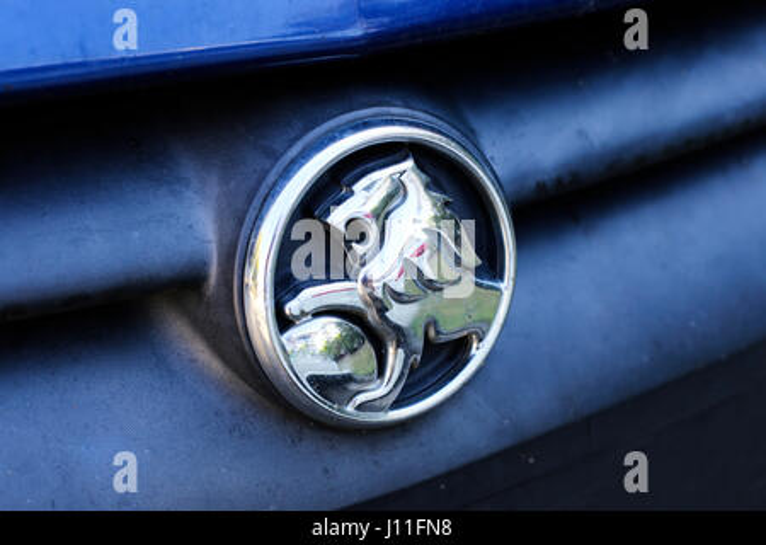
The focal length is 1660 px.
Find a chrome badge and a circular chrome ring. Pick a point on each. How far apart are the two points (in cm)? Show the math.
Chrome badge: pixel (380, 273), depth ≈ 40.7 cm
Circular chrome ring: pixel (278, 229), depth ≈ 40.1 cm
Difference in the image plane ≈ 2.7 cm
Depth difference = 40.7 - 40.1 = 0.6 cm
Total distance = √(difference in the image plane² + depth difference²) = √(2.7² + 0.6²) = 2.8 cm
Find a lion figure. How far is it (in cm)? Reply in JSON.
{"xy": [402, 275], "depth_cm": 40.9}
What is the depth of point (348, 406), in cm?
42.1
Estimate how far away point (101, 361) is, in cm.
41.2
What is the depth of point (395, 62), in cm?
42.4
